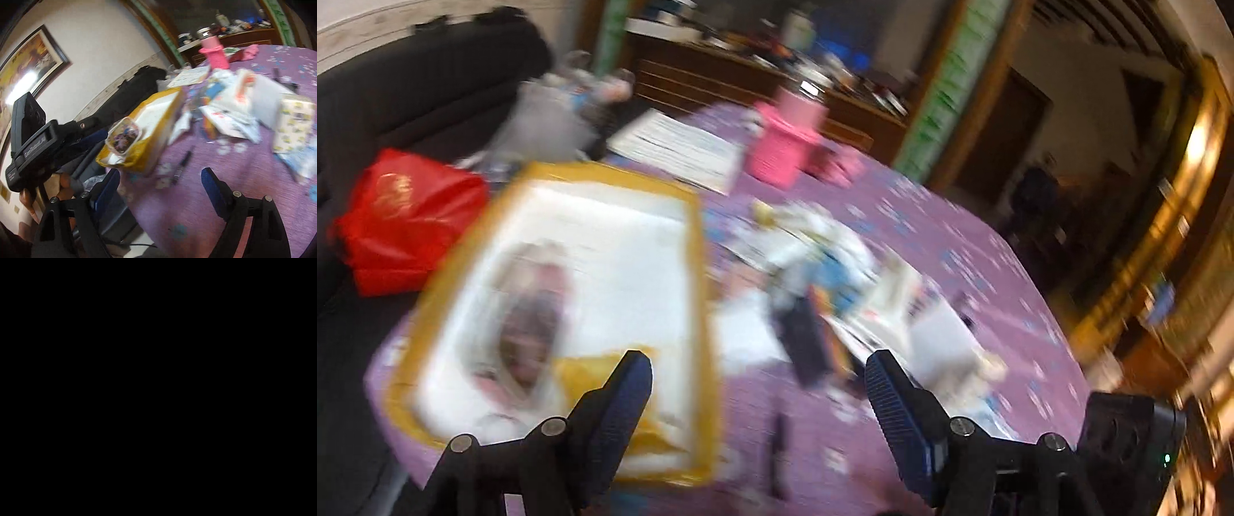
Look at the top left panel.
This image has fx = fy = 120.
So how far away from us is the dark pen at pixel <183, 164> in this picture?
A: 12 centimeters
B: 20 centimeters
B: 20 centimeters

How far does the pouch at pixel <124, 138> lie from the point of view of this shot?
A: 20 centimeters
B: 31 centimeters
B: 31 centimeters

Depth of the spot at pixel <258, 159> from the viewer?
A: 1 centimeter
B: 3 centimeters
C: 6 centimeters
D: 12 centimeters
D: 12 centimeters

